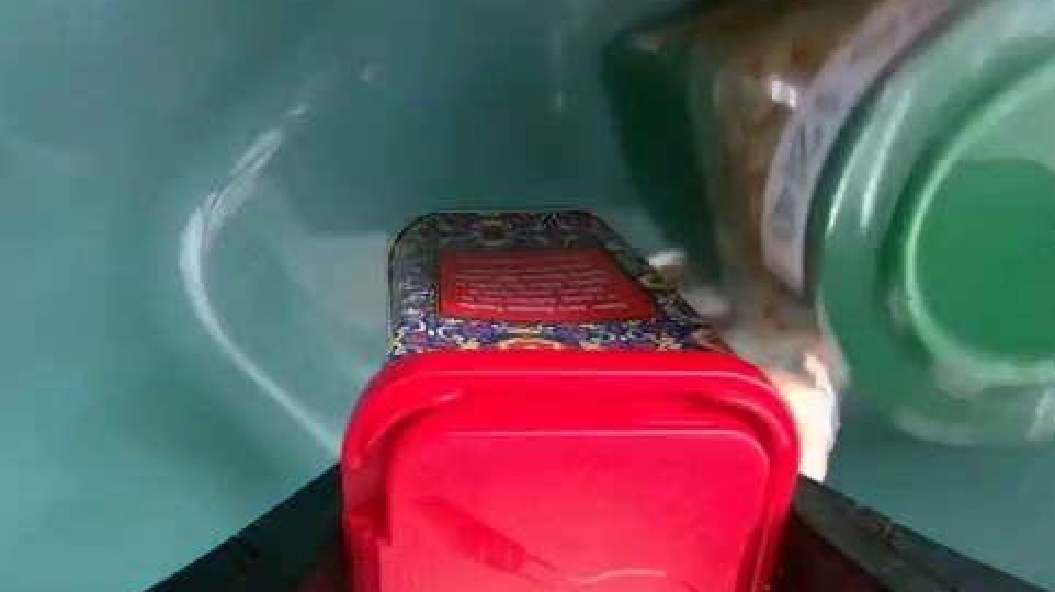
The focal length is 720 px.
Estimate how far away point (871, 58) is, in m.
0.07
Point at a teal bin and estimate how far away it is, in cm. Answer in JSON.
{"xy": [123, 154], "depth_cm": 16.4}
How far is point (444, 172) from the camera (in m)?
0.17
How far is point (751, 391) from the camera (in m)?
0.07
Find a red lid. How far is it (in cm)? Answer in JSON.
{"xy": [571, 474], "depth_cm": 6.7}
